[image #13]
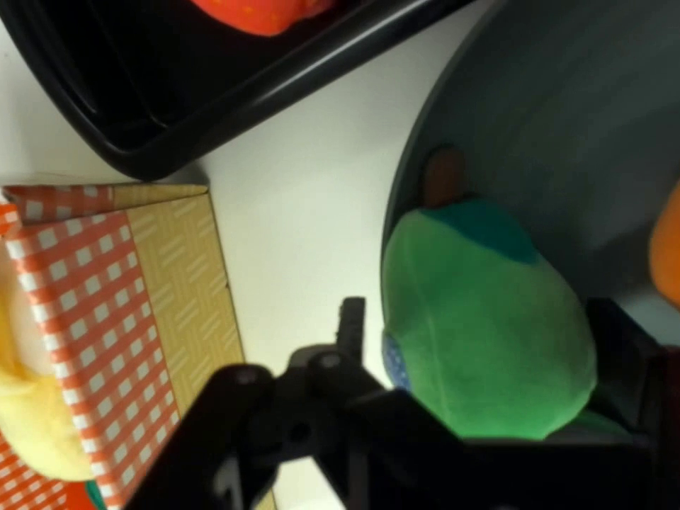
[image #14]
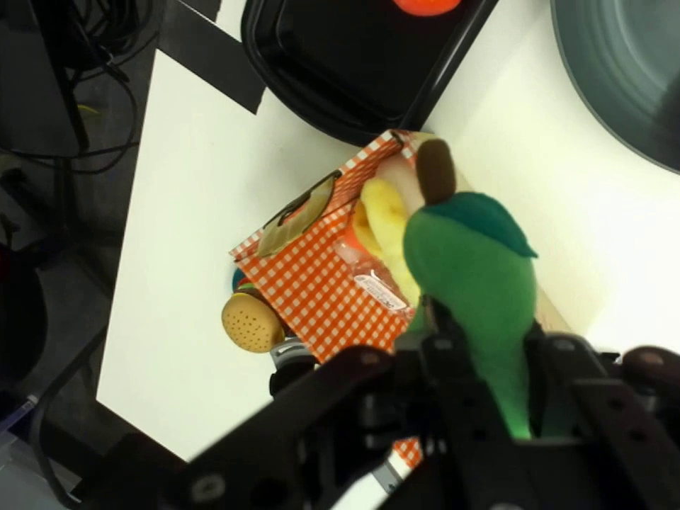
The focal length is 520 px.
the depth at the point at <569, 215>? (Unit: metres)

0.38 m.

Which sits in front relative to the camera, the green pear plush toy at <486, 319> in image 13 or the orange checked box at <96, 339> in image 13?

The green pear plush toy is the nearer one.

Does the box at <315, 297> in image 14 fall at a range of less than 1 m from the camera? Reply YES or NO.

YES.

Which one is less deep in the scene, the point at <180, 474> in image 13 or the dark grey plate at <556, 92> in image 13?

The point at <180, 474> in image 13, by the look of it.

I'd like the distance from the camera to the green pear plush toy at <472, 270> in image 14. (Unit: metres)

Maybe 0.15 m.

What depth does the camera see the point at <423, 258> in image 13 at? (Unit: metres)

About 0.14 m.

